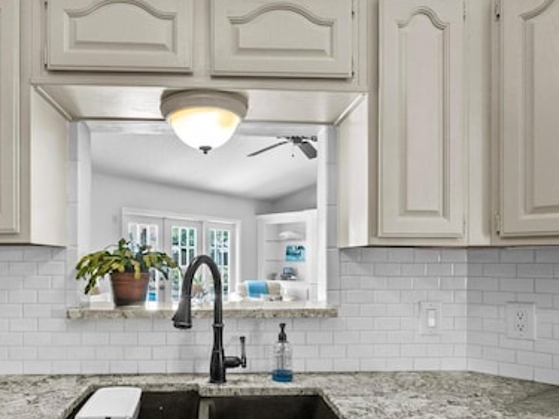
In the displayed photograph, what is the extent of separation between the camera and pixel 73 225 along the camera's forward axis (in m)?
1.59

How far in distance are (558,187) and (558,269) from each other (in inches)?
16.8

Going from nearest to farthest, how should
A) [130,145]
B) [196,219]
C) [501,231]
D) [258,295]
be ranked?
[501,231], [258,295], [130,145], [196,219]

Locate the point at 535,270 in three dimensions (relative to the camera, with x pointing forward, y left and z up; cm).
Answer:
(165, -87, -22)

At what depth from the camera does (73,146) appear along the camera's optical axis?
5.30ft

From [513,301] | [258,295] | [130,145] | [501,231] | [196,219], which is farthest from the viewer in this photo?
[196,219]

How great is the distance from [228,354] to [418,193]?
86 centimetres

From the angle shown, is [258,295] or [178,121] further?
[258,295]

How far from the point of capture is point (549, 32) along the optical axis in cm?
138

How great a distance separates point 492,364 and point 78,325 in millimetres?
1513

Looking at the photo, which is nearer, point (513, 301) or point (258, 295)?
point (513, 301)

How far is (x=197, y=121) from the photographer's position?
1.42 metres

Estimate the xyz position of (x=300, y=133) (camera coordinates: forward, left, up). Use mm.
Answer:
(1858, -73, 295)

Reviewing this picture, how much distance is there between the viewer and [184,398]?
1.42m

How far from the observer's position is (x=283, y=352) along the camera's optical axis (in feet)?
5.12

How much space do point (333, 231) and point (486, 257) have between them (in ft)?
1.85

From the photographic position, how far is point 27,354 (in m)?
1.46

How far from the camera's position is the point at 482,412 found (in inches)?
49.6

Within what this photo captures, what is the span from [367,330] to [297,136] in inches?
33.2

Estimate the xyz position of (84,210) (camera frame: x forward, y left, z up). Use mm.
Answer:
(1651, 751, -8)

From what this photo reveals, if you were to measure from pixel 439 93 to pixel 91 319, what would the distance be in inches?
53.6

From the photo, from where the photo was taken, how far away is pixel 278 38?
1372 millimetres

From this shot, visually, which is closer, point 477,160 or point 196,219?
point 477,160
